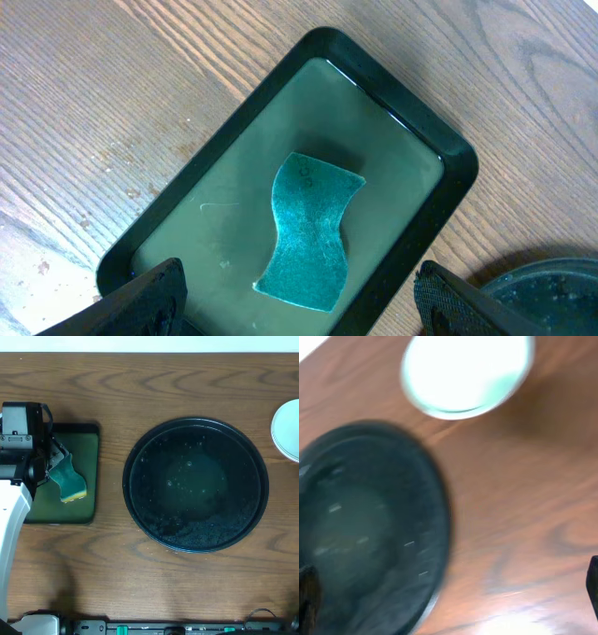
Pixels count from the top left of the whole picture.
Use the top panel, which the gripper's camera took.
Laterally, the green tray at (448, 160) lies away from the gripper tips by 141 millimeters right.
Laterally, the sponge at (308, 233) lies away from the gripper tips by 7 millimeters right.
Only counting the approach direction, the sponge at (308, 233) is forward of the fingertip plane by 124 millimeters.
